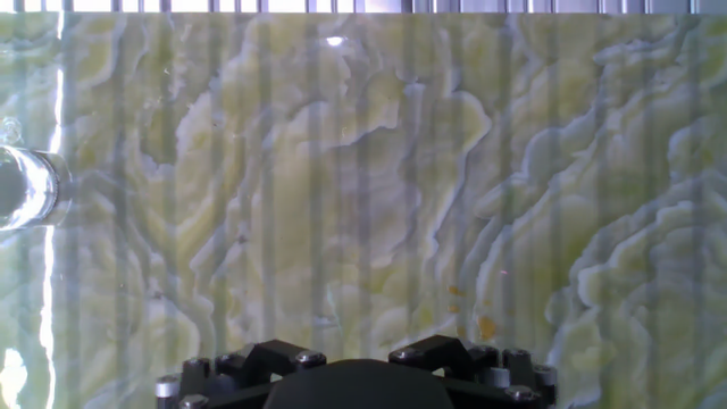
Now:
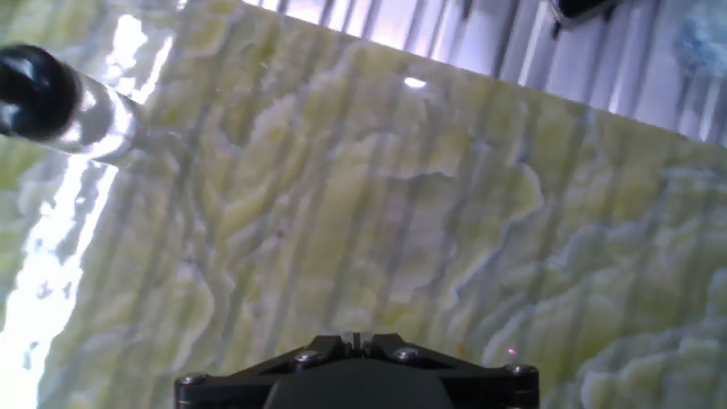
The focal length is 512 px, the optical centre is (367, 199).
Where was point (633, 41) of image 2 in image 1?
out of view
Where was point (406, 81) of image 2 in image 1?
[318, 43]
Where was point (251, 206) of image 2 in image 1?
[203, 220]
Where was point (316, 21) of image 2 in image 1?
[205, 8]
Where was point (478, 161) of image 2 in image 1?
[416, 103]
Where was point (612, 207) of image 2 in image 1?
[557, 106]
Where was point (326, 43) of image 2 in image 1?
[224, 28]
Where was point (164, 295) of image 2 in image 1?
[145, 339]
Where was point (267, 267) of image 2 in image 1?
[240, 276]
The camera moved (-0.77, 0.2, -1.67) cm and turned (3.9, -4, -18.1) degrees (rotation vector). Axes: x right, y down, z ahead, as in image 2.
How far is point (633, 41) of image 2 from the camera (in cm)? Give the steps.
Same point in image 1: out of view, so can't triangulate
Estimated depth ≈ 45.6 cm
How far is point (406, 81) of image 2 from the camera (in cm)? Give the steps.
Same point in image 1: (318, 43)
Lens distortion: small
Without the rotation = (318, 43) rotated by (-3.9, 4, 18.1) degrees = (398, 78)
Disparity in x = 398 − 406 = -8 px, too small to triangulate
Estimated depth ≈ 45.2 cm
